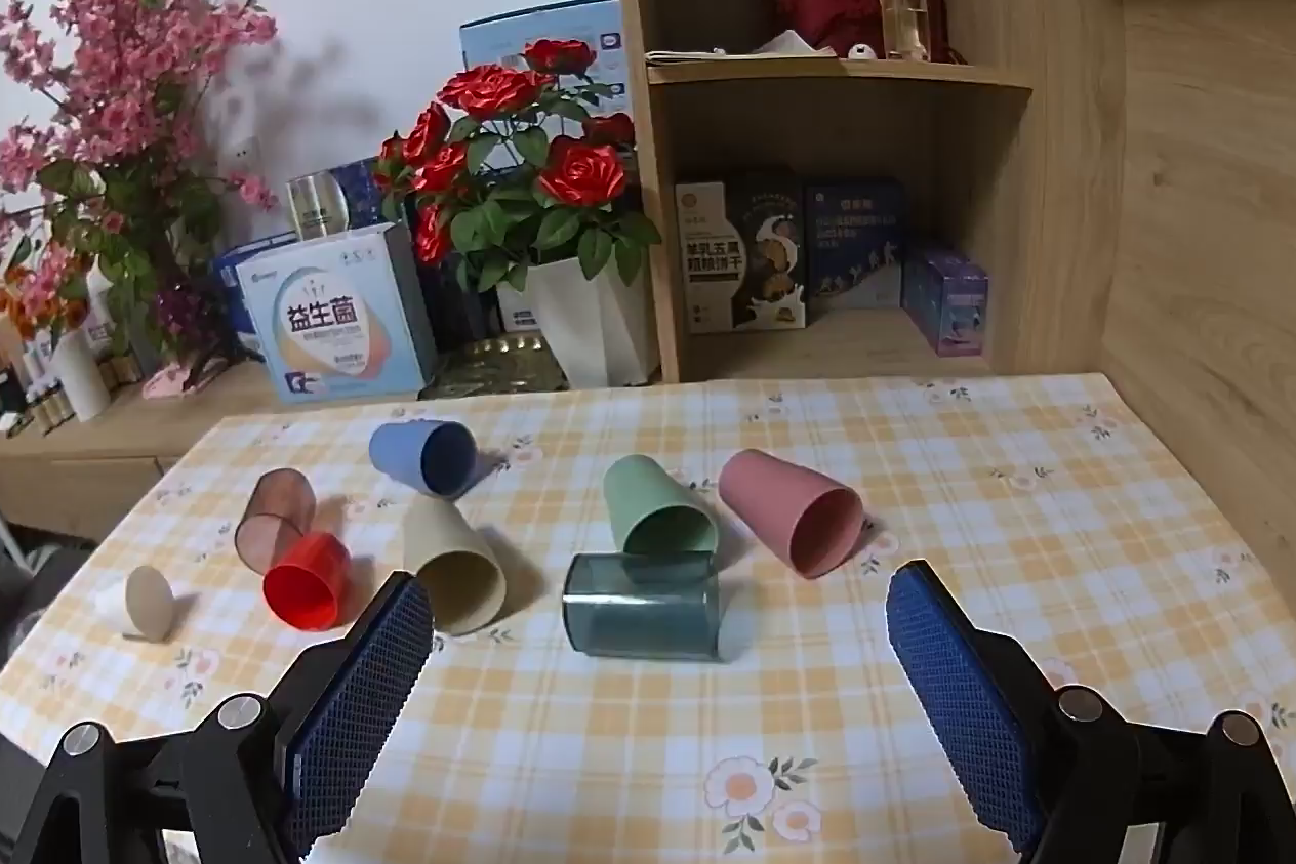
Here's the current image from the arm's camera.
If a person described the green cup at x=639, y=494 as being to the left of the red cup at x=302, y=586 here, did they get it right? no
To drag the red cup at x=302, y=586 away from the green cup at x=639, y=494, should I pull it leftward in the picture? yes
